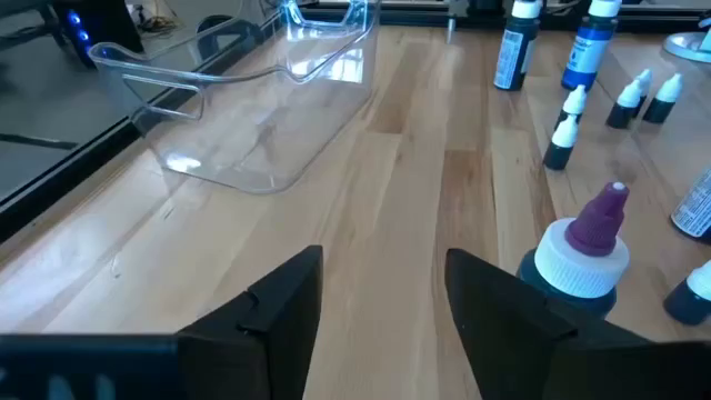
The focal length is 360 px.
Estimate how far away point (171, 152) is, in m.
0.320
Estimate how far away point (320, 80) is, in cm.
32.1
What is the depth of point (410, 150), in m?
0.348
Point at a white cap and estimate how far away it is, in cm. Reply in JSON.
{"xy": [583, 276], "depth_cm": 12.1}
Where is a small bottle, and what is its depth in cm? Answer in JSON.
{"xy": [522, 23], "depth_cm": 39.2}
